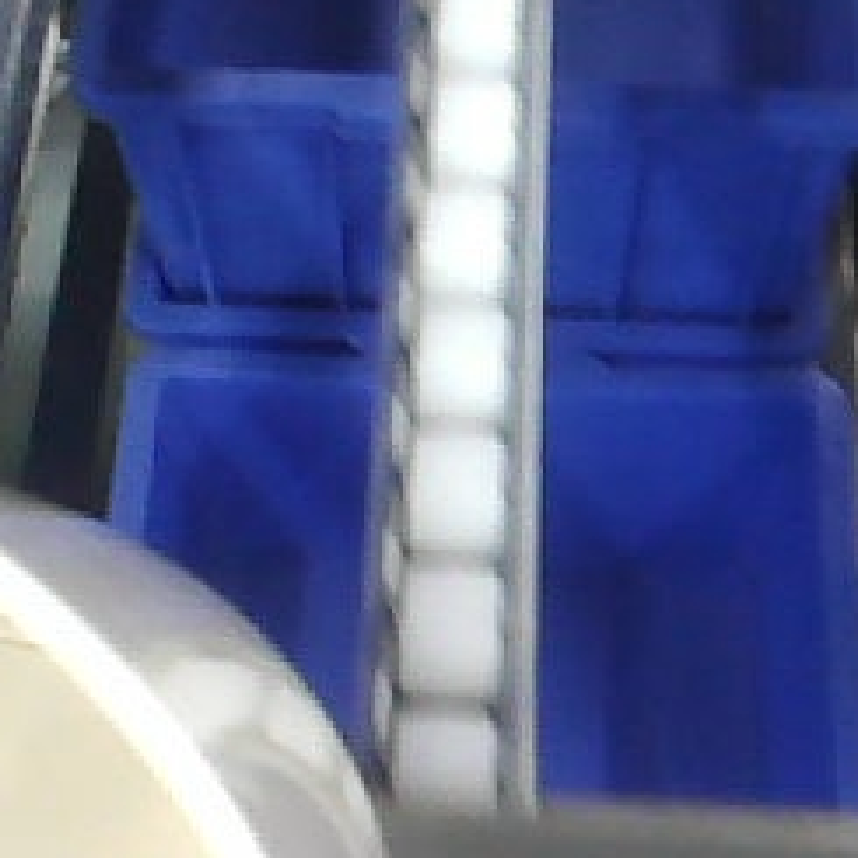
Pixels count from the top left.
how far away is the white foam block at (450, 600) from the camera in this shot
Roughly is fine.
Looks like 382 millimetres.

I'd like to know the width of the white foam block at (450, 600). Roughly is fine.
24 millimetres or so.

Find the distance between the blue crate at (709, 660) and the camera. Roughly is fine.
Looks like 892 millimetres.

